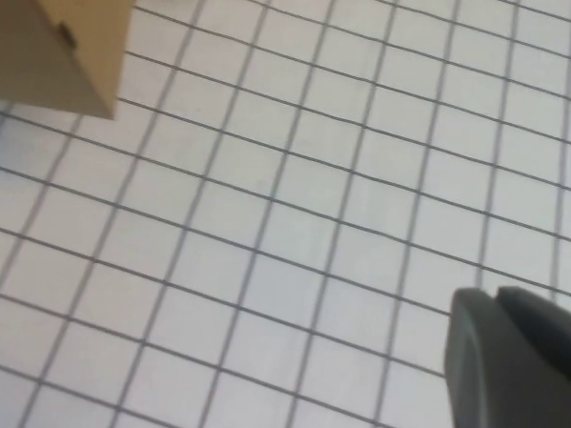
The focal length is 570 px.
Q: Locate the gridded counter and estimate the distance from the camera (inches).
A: column 289, row 204, 15.6 inches
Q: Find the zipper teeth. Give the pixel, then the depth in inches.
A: not visible
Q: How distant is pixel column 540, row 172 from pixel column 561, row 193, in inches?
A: 0.8
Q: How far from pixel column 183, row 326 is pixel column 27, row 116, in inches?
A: 7.6
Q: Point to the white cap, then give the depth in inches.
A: not in frame
